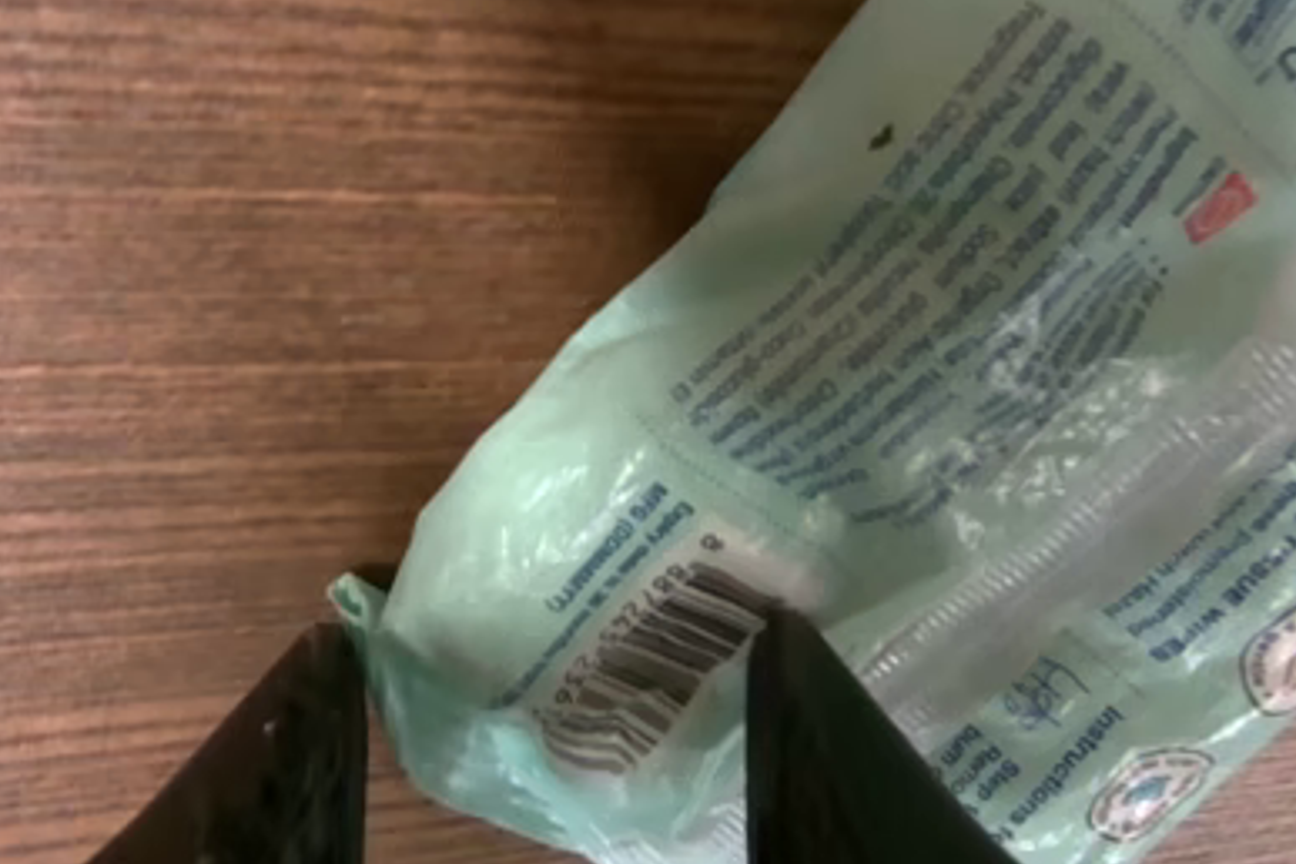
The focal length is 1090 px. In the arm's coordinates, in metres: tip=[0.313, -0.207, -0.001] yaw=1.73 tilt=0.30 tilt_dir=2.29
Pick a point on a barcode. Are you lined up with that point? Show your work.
Barcode: at (658, 658)
Spot straight below the gripper: (547, 682)
Gap right in the image ~ 0.007 m
Gap up in the image ~ 0.006 m
Image right, in the arm's axes = (cos(yaw), sin(yaw)) = (cos(1.73), sin(1.73)) = (-0.159, 0.987)
Image up, in the arm's axes = (-sin(yaw), cos(yaw)) = (-0.987, -0.159)
Move = gap right * image right + gap up * image up = 0.007 * (-0.159, 0.987) + 0.006 * (-0.987, -0.159) = (-0.007, 0.006) m
Goal = tip + move = (0.313, -0.207) + (-0.007, 0.006) = (0.306, -0.201) m
Length of the move = sqrt((-0.007)**2 + 0.006**2) = 0.009 m
Lined up (within 0.02 m)? 0.009 < 0.02, so yes
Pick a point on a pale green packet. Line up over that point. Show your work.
Pale green packet: at (1116, 343)
Spot straight below the gripper: (547, 682)
Gap right in the image ~ 0.045 m
Gap up in the image ~ 0.031 m
Image right, in the arm's axes = (cos(yaw), sin(yaw)) = (cos(1.73), sin(1.73)) = (-0.159, 0.987)
Image up, in the arm's axes = (-sin(yaw), cos(yaw)) = (-0.987, -0.159)
Move = gap right * image right + gap up * image up = 0.045 * (-0.159, 0.987) + 0.031 * (-0.987, -0.159) = (-0.038, 0.039) m
Goal = tip + move = (0.313, -0.207) + (-0.038, 0.039) = (0.275, -0.168) m
Length of the move = sqrt((-0.038)**2 + 0.039**2) = 0.054 m
Lined up to begin with (within 0.02 m)? 0.054 >= 0.02, so no
